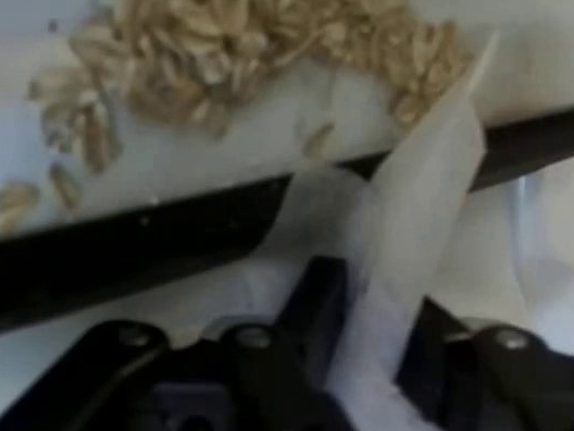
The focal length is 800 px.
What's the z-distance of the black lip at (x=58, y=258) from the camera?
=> 0.126 m
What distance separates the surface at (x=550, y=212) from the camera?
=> 0.237 m
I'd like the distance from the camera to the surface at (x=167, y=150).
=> 0.141 m
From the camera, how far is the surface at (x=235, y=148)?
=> 0.152 m
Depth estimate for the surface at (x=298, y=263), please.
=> 0.167 m
